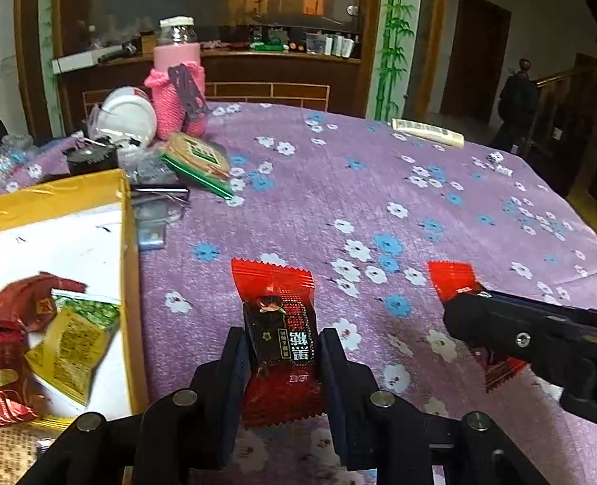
Work out how far the spot at pixel (473, 71) is from the camera's viewpoint. No need to be exact.
Approximately 144 in.

Identify the one closer to the camera: the spot at pixel (48, 107) or the spot at pixel (525, 102).
The spot at pixel (48, 107).

how much further back is the spot at pixel (509, 20) compared to the spot at pixel (506, 409)
No need to be exact.
Approximately 116 in.

does the spot at pixel (501, 300) exceed 3 in in distance from the camera
Yes.

What's the spatial distance between the spot at pixel (501, 300) and the spot at pixel (509, 20)? No need to be exact.
Approximately 213 in.

Find the depth of the spot at pixel (129, 272). No need to be exact.
Approximately 7 in.

Measure the spot at pixel (525, 102) to the spot at pixel (506, 409), straight line. No need to be exact.
Approximately 124 in.

